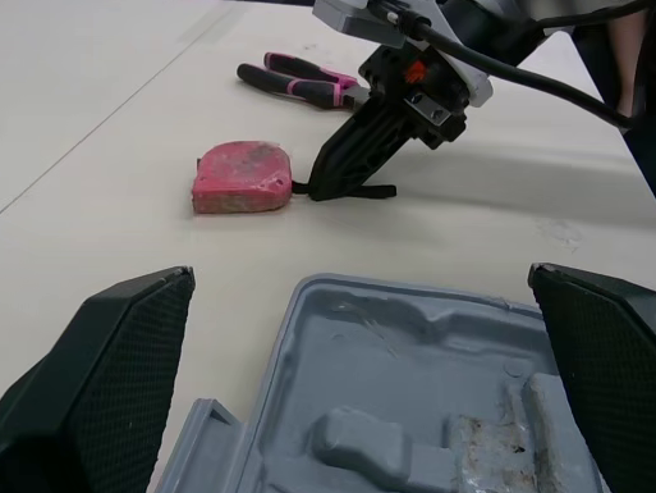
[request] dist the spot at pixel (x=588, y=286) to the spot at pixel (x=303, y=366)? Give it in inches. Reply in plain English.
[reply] Somewhere around 5.8 inches.
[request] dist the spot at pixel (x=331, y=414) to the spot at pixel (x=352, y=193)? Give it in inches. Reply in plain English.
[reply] Somewhere around 6.5 inches.
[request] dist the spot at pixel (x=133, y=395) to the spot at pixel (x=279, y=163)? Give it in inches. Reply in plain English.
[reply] Somewhere around 9.7 inches.
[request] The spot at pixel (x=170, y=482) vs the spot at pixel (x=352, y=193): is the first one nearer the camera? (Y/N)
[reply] Y
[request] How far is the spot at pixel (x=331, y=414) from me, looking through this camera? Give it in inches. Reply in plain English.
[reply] About 7.1 inches from the camera.
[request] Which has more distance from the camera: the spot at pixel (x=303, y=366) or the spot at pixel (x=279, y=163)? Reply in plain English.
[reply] The spot at pixel (x=279, y=163) is deeper.
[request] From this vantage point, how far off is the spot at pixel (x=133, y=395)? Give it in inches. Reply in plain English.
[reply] Roughly 2.8 inches.
